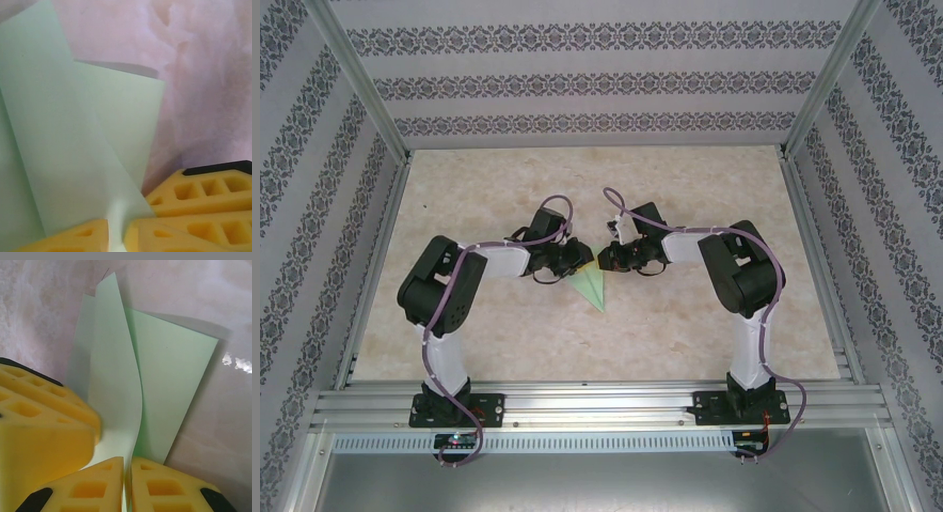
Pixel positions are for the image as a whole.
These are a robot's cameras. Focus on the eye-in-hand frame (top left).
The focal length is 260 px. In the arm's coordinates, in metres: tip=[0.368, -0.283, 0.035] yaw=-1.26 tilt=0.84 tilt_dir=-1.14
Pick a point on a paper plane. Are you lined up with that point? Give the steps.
Paper plane: at (65, 154)
Spot straight below the gripper: (108, 222)
Error right in the picture ~ -0.011 m
Error up in the picture ~ 0.030 m
Picture right, in the arm's axes = (cos(yaw), sin(yaw)) = (cos(-1.26), sin(-1.26)) = (0.306, -0.952)
Picture up, in the arm's axes = (-sin(yaw), cos(yaw)) = (0.952, 0.306)
Move = error right * picture right + error up * picture up = -0.011 * (0.306, -0.952) + 0.030 * (0.952, 0.306) = (0.025, 0.020) m
Target = tip + move = (0.368, -0.283) + (0.025, 0.020) = (0.393, -0.263) m
Length of the move = sqrt(0.025**2 + 0.020**2) = 0.032 m
Lined up (within 0.02 m)? 0.032 >= 0.02, so no
